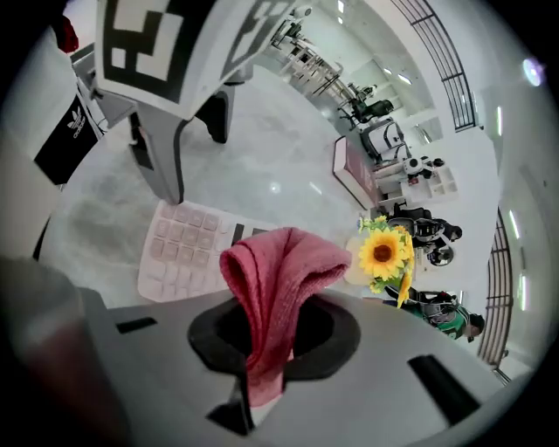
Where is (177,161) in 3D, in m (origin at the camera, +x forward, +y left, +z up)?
(0.093, 0.086, 0.049)

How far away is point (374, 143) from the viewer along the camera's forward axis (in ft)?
9.42

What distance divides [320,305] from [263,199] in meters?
0.17

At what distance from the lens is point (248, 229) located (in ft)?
0.53

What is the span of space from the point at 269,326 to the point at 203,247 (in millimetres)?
109

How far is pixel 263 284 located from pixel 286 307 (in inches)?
0.76

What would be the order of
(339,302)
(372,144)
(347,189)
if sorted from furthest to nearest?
(372,144) > (347,189) > (339,302)

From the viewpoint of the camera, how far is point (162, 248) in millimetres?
115

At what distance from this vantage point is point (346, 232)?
338 millimetres

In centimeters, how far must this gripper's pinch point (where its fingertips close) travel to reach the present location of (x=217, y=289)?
7.2

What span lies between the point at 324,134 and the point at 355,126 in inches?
150.09

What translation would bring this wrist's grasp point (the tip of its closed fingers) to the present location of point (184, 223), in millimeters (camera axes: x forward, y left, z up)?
(25, 98, 47)

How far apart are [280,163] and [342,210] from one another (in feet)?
0.71

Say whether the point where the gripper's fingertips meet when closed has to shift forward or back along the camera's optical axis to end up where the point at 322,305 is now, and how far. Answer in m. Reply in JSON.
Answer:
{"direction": "back", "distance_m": 0.038}

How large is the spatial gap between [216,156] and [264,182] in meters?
0.09

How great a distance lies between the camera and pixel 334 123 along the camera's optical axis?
2.33 metres

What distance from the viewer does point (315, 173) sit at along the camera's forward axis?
0.992ft

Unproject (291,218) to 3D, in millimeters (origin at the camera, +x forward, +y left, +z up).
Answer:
(240, -25, 0)

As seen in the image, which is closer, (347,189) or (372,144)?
(347,189)

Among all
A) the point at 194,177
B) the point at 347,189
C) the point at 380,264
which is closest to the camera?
the point at 194,177

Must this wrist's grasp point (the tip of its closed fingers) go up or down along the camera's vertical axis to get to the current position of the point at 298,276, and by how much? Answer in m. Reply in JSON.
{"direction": "up", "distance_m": 0.020}

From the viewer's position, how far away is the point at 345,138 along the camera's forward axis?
363 millimetres

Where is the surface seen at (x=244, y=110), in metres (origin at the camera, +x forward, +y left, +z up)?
(0.221, 0.067, 0.220)

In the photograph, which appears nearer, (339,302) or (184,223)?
(339,302)

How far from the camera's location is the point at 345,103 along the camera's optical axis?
9.342ft

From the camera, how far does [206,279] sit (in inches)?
5.10

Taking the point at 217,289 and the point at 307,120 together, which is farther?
the point at 307,120
